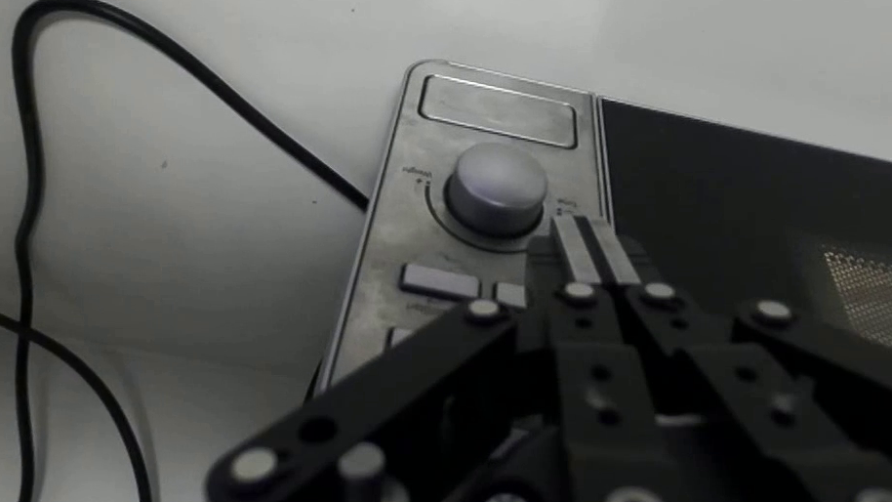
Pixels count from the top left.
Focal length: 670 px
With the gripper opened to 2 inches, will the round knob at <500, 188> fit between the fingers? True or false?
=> true
